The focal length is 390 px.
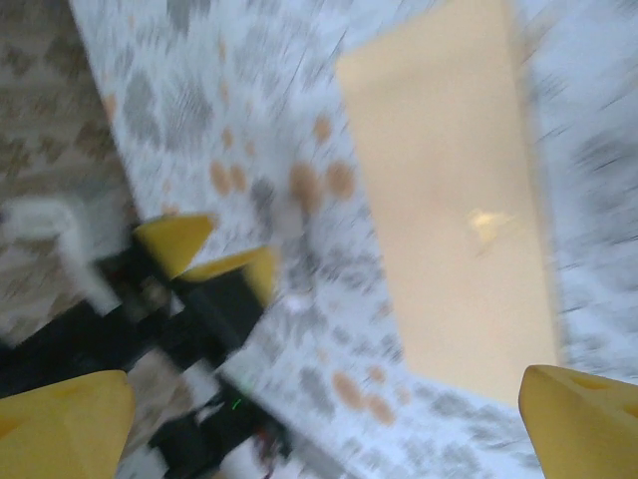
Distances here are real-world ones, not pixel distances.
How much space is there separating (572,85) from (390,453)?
318mm

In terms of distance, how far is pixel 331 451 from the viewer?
43.3 centimetres

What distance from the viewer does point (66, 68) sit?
2.209ft

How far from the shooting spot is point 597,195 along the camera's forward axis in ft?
0.522

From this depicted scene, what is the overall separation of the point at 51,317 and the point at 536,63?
0.812 m

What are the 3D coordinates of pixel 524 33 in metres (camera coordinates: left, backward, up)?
(-0.084, -0.159, 0.085)

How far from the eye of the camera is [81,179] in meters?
0.703

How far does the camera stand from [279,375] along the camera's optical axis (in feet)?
1.548

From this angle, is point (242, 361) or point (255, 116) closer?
point (255, 116)

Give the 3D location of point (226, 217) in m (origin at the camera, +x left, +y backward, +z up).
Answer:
(0.106, -0.434, 0.025)

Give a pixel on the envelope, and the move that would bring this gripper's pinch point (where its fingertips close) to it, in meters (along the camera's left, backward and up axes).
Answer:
(449, 200), offset (-0.067, -0.117, 0.057)

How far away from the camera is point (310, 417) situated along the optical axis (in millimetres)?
444

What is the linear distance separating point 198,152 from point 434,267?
1.011 ft

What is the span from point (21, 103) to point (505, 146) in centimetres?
76.5

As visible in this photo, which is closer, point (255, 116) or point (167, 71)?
point (255, 116)

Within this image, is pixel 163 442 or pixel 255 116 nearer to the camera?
pixel 255 116

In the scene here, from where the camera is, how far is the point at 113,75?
56.7cm

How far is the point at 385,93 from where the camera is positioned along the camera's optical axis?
0.220 meters
